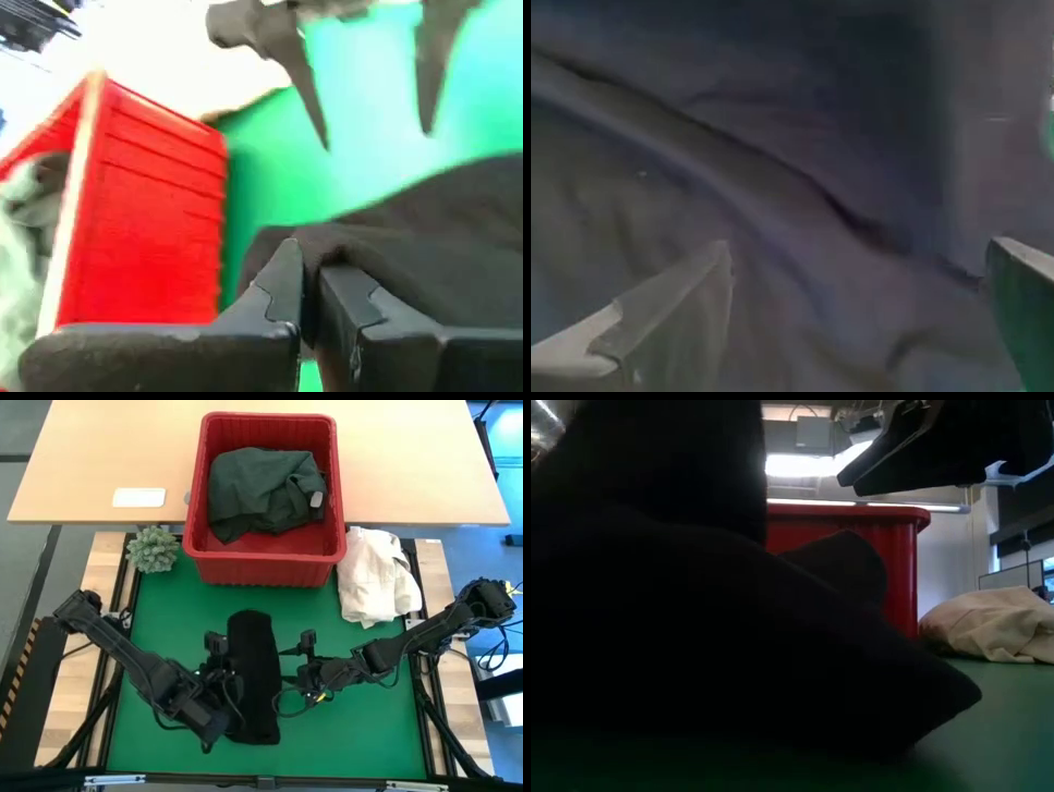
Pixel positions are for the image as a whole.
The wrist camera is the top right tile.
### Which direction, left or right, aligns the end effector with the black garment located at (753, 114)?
left

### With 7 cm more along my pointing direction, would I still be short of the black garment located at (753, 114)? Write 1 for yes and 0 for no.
1

